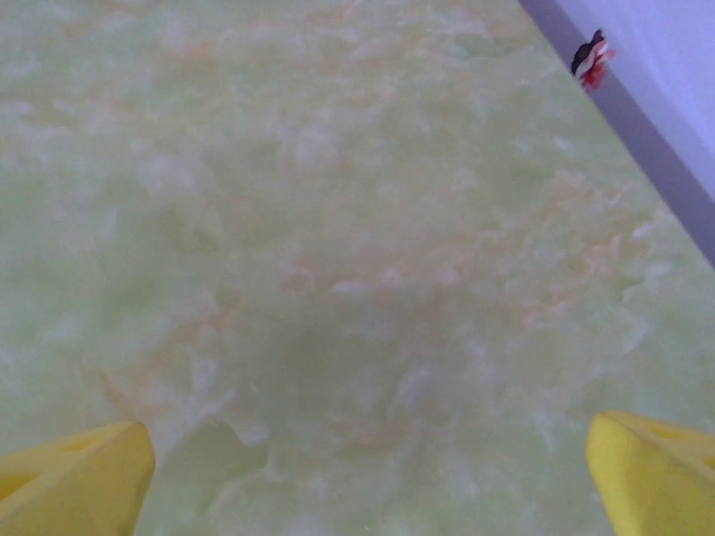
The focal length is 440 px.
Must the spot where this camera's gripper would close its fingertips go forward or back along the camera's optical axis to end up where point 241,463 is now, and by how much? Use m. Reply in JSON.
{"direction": "forward", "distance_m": 0.077}

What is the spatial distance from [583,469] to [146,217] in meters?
0.232

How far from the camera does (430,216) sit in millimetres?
236

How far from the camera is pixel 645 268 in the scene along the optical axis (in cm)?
24.1

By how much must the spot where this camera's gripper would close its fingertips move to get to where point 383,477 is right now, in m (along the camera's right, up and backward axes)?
(0.008, -0.047, -0.081)

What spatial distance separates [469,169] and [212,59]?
17.2cm

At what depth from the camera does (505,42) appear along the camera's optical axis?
31.8 cm

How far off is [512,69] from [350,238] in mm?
186

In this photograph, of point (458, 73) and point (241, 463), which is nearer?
point (241, 463)

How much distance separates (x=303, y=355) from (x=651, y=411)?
6.51 inches

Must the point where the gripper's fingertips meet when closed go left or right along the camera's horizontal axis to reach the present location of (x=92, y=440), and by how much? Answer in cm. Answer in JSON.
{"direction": "left", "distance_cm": 5.3}

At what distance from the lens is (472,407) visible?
0.630 feet

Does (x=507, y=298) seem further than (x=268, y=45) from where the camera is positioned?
No

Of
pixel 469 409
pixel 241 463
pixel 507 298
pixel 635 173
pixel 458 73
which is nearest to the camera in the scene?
pixel 241 463

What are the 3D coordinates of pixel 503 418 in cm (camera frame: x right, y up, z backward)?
(6.3, -6.6, -19.2)

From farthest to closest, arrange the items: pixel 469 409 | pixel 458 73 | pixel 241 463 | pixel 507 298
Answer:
pixel 458 73
pixel 507 298
pixel 469 409
pixel 241 463

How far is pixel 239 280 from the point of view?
0.204m

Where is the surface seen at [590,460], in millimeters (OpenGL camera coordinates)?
(50, -42, -94)

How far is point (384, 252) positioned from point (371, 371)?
0.201ft

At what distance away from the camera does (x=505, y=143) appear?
0.270 m

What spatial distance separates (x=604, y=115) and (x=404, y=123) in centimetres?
16.2

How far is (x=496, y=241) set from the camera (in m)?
0.235

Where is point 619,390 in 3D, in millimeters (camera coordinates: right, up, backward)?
(123, -58, -205)

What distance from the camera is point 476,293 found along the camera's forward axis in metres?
0.219

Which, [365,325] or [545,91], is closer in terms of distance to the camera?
[365,325]

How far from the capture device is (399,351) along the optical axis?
19.9cm

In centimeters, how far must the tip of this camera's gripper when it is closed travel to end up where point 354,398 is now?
9.6
